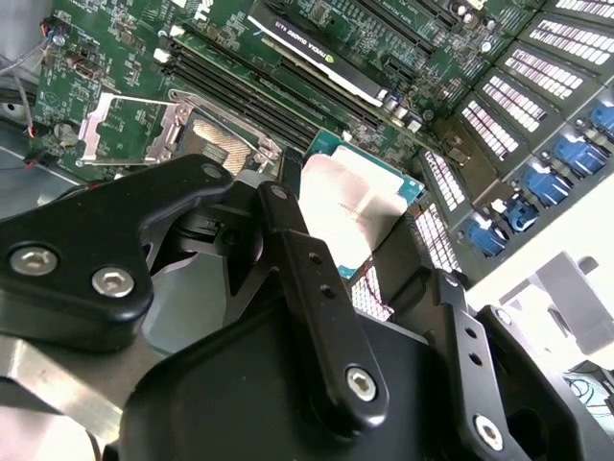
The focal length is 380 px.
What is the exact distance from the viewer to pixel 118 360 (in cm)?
6.5

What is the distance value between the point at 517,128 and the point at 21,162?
1.248 ft

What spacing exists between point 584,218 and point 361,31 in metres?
0.18

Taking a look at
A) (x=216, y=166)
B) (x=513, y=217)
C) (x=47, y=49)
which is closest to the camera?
(x=216, y=166)

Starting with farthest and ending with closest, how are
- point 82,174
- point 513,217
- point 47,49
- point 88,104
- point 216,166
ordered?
point 82,174 > point 88,104 > point 47,49 > point 513,217 > point 216,166

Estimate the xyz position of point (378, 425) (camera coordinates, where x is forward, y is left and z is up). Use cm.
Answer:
(6.2, -1.2, -3.2)

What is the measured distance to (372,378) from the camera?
0.220 ft

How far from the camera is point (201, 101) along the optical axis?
296mm

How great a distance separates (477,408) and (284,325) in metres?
0.04

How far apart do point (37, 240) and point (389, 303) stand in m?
0.10

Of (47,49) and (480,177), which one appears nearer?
(480,177)

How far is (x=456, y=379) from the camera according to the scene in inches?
3.05

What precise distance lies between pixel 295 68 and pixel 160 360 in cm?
25.3

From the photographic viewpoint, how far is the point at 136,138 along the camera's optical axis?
0.32 metres

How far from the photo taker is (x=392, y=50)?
26.8cm

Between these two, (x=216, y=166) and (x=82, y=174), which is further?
(x=82, y=174)

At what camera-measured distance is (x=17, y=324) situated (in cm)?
5.9

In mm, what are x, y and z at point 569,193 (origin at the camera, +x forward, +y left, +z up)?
(180, -126, 17)

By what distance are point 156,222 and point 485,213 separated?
0.615 ft

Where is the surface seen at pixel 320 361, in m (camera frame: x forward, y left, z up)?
(0.065, -0.003, -0.023)

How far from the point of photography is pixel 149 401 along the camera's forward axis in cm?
5.4

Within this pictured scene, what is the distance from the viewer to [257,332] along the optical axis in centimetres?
7.3

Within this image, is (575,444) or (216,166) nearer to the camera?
(575,444)
